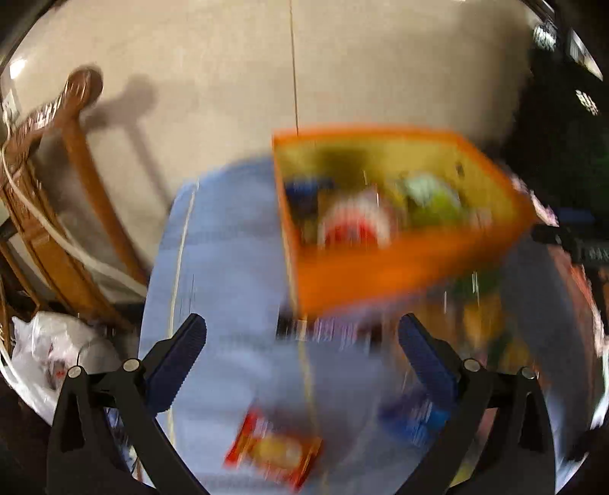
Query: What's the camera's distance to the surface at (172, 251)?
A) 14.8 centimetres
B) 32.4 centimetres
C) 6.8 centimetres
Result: B
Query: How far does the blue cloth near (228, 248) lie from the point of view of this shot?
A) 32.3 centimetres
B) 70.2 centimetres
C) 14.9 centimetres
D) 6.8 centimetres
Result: A
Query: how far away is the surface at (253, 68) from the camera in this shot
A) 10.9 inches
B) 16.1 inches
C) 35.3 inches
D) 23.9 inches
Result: A
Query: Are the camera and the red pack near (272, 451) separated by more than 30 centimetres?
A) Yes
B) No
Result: B
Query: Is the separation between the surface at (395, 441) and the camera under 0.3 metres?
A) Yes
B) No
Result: A
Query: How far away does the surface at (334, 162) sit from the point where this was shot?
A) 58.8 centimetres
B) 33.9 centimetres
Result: B
